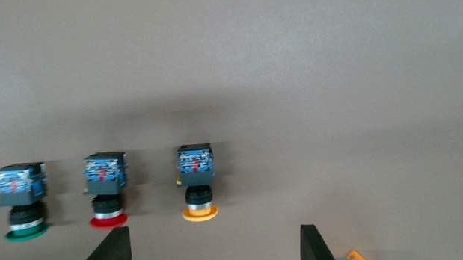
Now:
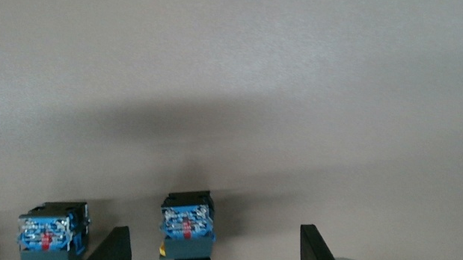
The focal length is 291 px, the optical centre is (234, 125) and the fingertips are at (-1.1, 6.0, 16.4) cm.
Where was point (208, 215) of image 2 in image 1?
[209, 156]
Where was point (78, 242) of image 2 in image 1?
[121, 177]
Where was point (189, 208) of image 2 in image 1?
[196, 152]
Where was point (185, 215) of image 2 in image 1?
[194, 156]
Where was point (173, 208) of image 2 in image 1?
[186, 151]
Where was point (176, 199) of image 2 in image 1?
[187, 147]
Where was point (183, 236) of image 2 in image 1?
[192, 170]
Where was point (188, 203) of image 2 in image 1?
[195, 149]
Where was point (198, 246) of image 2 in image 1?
[202, 177]
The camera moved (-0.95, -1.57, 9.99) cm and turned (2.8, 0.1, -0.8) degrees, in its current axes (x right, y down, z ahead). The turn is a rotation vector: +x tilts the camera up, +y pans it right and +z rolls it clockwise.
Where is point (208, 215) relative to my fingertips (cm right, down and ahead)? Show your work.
Match in image 1: (209, 156)
Lens distortion: small
Without the rotation = (209, 156) rotated by (-2.8, -0.1, 0.8) degrees = (208, 170)
Disparity in y = 170 - 215 = -45 px
Pixels from centre = 170 - 125 = 45 px
Depth = (focal length · move down - pixels from centre · move ahead) / disparity = (291 · (-1.57) - 45 · 9.99) / (-45) = (-456.87 - 449.55) / (-45) = -906.42 / (-45) = 20.1 cm
Right of the camera = (x - centre x) · depth / focal length = (208 - 234) · 20.1 / 291 = -1.8 cm
Down from the camera = (y - centre y) · depth / focal length = (215 - 125) · 20.1 / 291 = 6.2 cm
Offset = (right, down, depth) - fingertips = (-1.8, 6.2, 20.1) - (-1.1, 6.0, 16.4) = (-0.7, 0.2, 3.7) cm
Between the fingers? no
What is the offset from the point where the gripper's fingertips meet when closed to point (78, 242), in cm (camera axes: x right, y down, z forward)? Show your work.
Match in image 1: (121, 177)
Lens distortion: small
Without the rotation = (121, 177) rotated by (-2.8, -0.1, 0.8) degrees = (118, 190)
Disparity in y = 190 - 242 = -52 px
Pixels from centre = 190 - 125 = 65 px
Depth = (focal length · move down - pixels from centre · move ahead) / disparity = (291 · (-1.57) - 65 · 9.99) / (-52) = (-456.87 - 649.35) / (-52) = -1106.22 / (-52) = 21.3 cm
Right of the camera ≈ -11.5 cm
Down from the camera ≈ 8.7 cm
Offset = (right, down, depth) - fingertips = (-11.5, 8.7, 21.3) - (-1.1, 6.0, 16.4) = (-10.4, 2.7, 4.9) cm
Between the fingers? no
